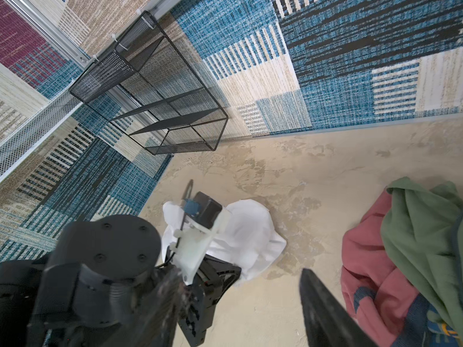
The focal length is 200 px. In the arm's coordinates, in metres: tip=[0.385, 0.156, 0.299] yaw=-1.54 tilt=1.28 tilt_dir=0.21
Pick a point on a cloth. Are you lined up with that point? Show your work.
Cloth: at (450, 241)
Spot straight below the gripper: (341, 339)
Error right in the image ≈ 0.144 m
Error up in the image ≈ 0.061 m
Image right, in the arm's axes = (cos(yaw), sin(yaw)) = (cos(-1.54), sin(-1.54)) = (0.031, -1.000)
Image up, in the arm's axes = (-sin(yaw), cos(yaw)) = (1.000, 0.031)
Move = error right * image right + error up * image up = 0.144 * (0.031, -1.000) + 0.061 * (1.000, 0.031) = (0.065, -0.142) m
Target = tip + move = (0.385, 0.156) + (0.065, -0.142) = (0.450, 0.014) m
Length of the move = sqrt(0.065^2 + (-0.142)^2) = 0.156 m
Lined up (within 0.02 m)? 0.156 >= 0.02, so no
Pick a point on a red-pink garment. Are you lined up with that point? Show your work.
Red-pink garment: at (370, 271)
Spot straight below the gripper: (341, 339)
Error right in the image ≈ 0.065 m
Error up in the image ≈ 0.060 m
Image right, in the arm's axes = (cos(yaw), sin(yaw)) = (cos(-1.54), sin(-1.54)) = (0.031, -1.000)
Image up, in the arm's axes = (-sin(yaw), cos(yaw)) = (1.000, 0.031)
Move = error right * image right + error up * image up = 0.065 * (0.031, -1.000) + 0.060 * (1.000, 0.031) = (0.062, -0.063) m
Target = tip + move = (0.385, 0.156) + (0.062, -0.063) = (0.447, 0.093) m
Length of the move = sqrt(0.062^2 + (-0.063)^2) = 0.088 m
Lined up (within 0.02 m)? 0.088 >= 0.02, so no
